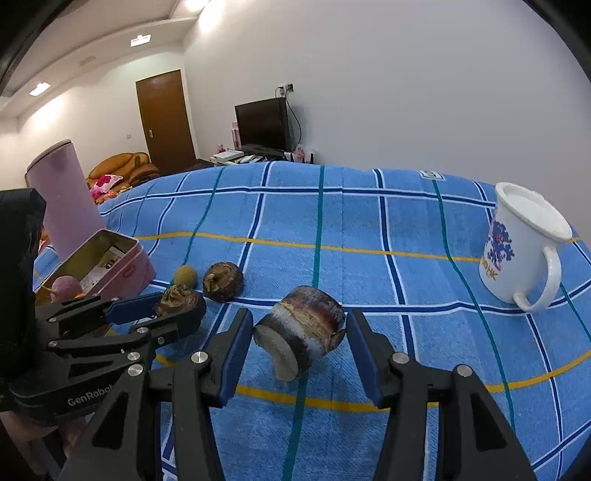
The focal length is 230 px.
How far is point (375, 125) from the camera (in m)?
1.09
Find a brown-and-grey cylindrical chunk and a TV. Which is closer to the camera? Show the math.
Brown-and-grey cylindrical chunk: pixel (301, 335), depth ≈ 10.4 cm
TV: pixel (263, 124), depth ≈ 164.3 cm
Compare the depths: 10.4 < 164.3
Closer to the camera: brown-and-grey cylindrical chunk
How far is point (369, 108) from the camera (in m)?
1.05
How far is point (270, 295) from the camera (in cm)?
19.8
